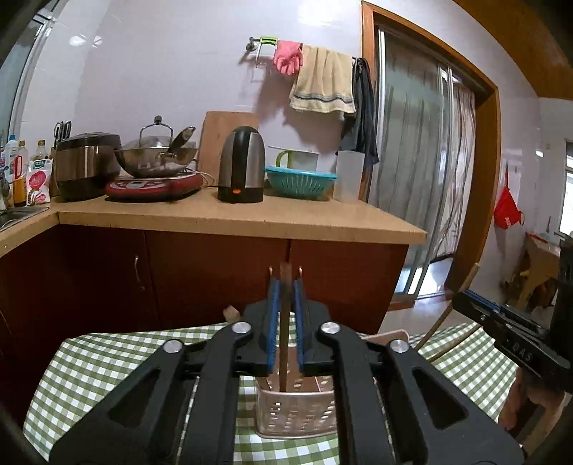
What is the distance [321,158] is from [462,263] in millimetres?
1780

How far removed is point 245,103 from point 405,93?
118.8 centimetres

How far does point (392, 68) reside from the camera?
1.14 m

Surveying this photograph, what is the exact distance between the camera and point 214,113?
870mm

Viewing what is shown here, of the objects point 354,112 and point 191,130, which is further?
point 354,112

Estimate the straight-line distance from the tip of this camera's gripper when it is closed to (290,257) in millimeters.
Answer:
410

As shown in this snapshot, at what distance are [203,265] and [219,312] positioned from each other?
0.483 feet

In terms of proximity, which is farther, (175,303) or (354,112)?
(354,112)

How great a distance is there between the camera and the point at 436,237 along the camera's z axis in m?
1.42

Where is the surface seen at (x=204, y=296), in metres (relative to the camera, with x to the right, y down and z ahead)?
(-0.218, 0.175, 0.541)

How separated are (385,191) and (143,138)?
144.8cm

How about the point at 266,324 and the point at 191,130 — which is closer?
the point at 266,324

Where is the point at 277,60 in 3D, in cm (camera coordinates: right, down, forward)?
(-4.0, -72.3, 73.5)

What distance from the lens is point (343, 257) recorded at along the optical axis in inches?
22.07

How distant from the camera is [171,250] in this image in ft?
1.60

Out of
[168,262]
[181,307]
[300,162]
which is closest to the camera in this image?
[168,262]

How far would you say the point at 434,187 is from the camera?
1348 mm

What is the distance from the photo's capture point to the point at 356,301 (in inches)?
24.48

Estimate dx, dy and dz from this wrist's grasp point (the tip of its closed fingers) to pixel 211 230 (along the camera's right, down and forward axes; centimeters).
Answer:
(-16.7, -3.6, 34.4)

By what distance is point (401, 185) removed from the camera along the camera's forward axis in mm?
1435

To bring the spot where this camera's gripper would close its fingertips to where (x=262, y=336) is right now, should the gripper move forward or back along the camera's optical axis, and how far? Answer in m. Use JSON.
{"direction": "back", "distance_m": 0.057}

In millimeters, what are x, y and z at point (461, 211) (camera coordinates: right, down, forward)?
(1671, -182, 1623)

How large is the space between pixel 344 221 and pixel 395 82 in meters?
1.37

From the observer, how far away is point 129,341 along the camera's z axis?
312mm

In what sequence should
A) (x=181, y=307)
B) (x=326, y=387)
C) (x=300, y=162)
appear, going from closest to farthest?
(x=326, y=387) < (x=181, y=307) < (x=300, y=162)

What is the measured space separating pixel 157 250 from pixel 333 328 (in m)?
0.53

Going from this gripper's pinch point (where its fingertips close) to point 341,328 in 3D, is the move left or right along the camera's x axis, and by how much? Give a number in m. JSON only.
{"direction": "right", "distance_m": 0.020}
